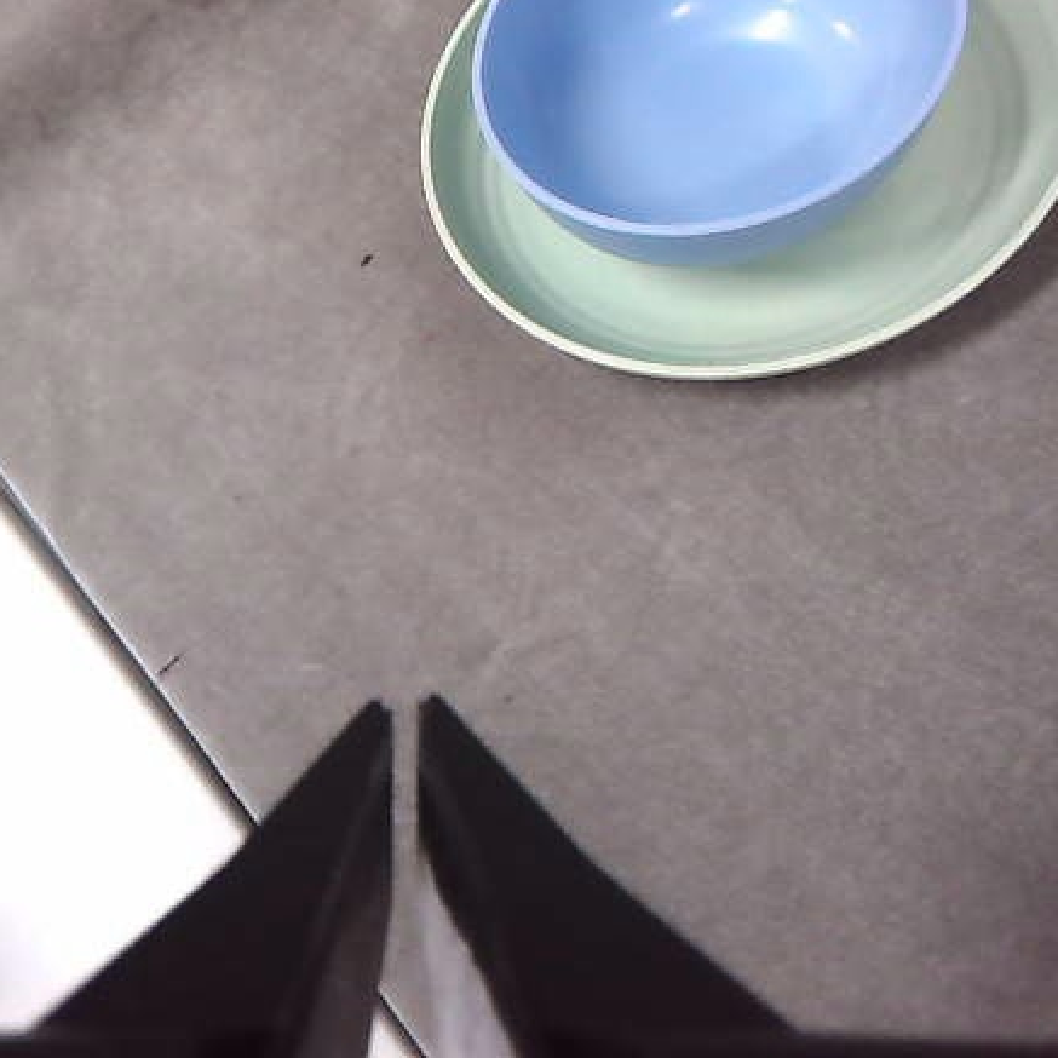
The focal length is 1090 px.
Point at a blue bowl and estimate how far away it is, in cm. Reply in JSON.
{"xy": [705, 71], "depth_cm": 36.5}
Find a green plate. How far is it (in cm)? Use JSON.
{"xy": [979, 180], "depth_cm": 32.8}
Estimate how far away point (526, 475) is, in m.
0.34
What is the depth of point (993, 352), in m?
0.31
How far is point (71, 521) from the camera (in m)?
0.39
